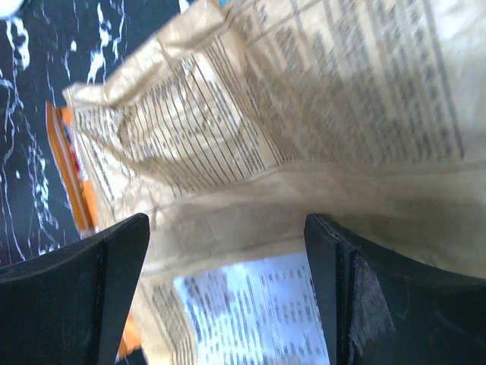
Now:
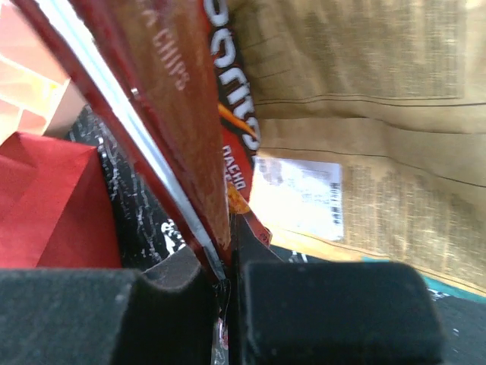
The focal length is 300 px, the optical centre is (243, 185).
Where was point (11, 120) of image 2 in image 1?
out of view
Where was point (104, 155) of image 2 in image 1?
out of view
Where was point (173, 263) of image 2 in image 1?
on the gripper
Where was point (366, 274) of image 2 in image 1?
on the gripper
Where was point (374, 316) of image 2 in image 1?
on the gripper
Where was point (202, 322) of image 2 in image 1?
on the gripper
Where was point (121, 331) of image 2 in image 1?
on the gripper
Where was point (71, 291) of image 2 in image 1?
on the gripper
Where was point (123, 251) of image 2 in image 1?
out of view
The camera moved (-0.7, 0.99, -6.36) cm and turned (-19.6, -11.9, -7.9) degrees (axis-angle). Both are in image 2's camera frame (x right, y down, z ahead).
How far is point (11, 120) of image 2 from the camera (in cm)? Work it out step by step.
In image 1: out of view, so can't triangulate
Depth by eye ≈ 46.1 cm
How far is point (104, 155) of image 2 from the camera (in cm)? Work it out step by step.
In image 1: out of view, so can't triangulate
Depth by eye ≈ 44.0 cm
